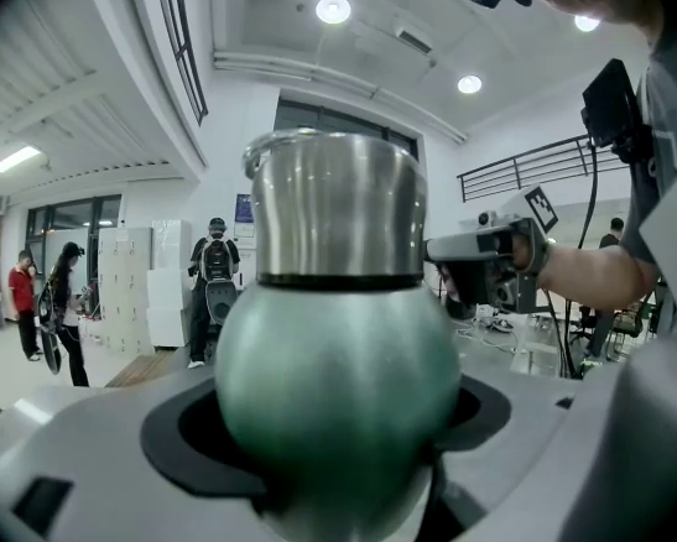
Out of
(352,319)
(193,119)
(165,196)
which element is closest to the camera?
(352,319)

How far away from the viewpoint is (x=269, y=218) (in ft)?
0.240

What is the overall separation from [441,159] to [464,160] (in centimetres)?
86.4

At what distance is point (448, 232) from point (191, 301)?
5493mm

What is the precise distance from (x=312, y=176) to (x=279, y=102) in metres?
4.703

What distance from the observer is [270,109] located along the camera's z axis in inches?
104.95

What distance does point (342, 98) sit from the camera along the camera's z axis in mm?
3163

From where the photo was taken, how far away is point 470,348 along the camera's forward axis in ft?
7.388

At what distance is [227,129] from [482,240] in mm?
3832

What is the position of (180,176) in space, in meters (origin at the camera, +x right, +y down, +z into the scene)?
(-2.444, -1.473, 2.177)

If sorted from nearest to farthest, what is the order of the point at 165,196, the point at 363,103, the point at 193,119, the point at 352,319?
the point at 352,319, the point at 193,119, the point at 165,196, the point at 363,103

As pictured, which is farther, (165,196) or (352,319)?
(165,196)

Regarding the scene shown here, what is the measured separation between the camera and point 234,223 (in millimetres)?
2578

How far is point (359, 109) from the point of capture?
339.4 cm

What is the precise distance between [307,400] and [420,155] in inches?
221.33

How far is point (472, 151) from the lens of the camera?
409.3 centimetres

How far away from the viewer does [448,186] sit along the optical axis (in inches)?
171.73

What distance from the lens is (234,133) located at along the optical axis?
8.097ft

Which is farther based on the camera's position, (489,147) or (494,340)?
(489,147)

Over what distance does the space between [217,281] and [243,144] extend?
241.4 cm

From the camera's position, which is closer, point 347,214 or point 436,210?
point 347,214

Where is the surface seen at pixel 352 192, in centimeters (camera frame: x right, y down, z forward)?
(0.5, -2.9, 6.6)

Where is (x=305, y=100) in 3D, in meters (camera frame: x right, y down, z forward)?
(-0.681, -3.599, 3.101)
